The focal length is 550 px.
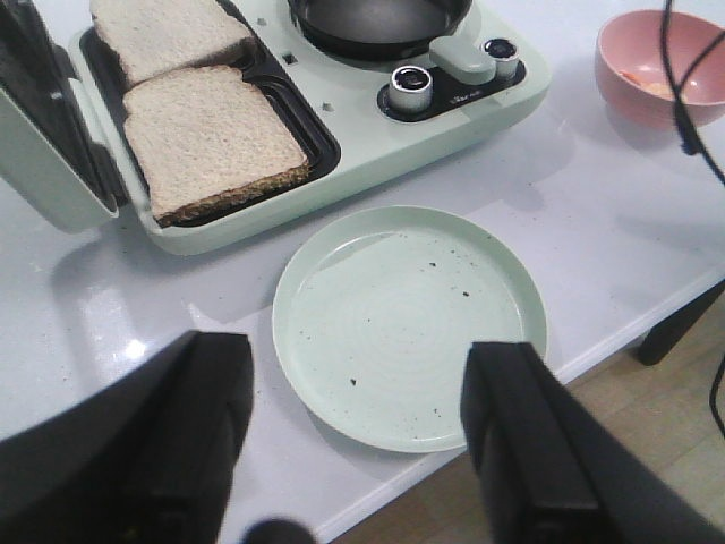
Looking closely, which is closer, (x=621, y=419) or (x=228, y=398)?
(x=228, y=398)

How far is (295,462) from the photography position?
0.339 meters

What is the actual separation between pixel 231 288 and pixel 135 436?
1.101ft

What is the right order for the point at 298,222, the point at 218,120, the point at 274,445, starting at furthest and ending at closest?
the point at 298,222
the point at 218,120
the point at 274,445

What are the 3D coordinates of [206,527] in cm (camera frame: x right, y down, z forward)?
(-2.3, 4.2, 8.3)

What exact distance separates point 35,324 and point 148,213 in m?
0.116

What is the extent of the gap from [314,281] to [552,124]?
0.274 meters

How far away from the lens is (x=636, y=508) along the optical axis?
0.069m

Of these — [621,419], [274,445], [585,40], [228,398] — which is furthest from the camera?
[621,419]

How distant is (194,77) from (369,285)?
21.1cm

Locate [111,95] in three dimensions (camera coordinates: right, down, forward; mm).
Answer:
(-197, -118, 437)

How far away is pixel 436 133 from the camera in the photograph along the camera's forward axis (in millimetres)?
424

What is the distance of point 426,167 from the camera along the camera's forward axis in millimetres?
481

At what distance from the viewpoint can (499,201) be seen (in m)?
0.462

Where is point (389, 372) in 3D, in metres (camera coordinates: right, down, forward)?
(0.017, 0.083, 0.368)

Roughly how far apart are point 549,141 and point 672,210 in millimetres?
116

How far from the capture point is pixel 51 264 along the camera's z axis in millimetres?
418

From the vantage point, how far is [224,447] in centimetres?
9.2

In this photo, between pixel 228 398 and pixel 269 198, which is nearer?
pixel 228 398

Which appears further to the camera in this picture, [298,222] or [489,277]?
[298,222]

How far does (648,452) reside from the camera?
1126mm

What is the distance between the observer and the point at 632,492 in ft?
0.236

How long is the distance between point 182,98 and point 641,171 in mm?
383
